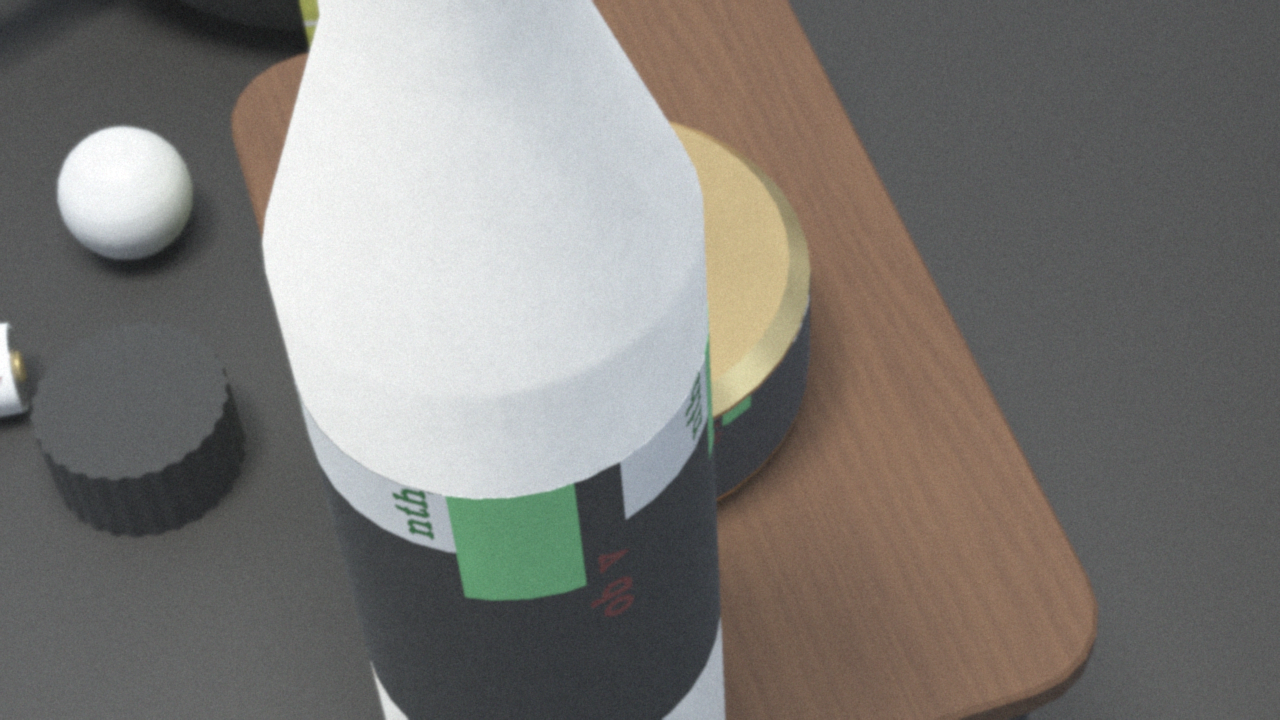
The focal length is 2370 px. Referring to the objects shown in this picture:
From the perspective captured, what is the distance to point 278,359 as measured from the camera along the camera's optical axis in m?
0.700

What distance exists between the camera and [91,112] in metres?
0.767

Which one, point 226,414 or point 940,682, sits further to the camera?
point 226,414

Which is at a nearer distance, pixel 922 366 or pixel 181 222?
pixel 922 366

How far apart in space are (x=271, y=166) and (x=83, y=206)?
7.81 inches

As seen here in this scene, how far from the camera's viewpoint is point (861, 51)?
76.7 centimetres

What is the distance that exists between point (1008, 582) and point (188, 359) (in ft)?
0.978

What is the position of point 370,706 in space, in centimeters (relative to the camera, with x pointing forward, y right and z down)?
(62.6, -7.1, 9.1)

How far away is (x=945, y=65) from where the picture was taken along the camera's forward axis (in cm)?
76.1

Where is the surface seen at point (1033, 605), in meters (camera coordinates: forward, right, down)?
(0.441, 0.073, 0.046)

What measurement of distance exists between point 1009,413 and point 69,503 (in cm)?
26.7

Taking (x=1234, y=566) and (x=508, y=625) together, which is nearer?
(x=508, y=625)

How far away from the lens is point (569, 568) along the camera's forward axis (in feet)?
1.107

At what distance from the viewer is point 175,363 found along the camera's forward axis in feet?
2.180

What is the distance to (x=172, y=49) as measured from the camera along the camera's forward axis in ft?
2.569

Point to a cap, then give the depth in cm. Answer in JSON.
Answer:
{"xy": [139, 429], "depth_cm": 65.1}

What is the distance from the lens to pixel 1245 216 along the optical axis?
71.5 centimetres

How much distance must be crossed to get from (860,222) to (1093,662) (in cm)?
17.9
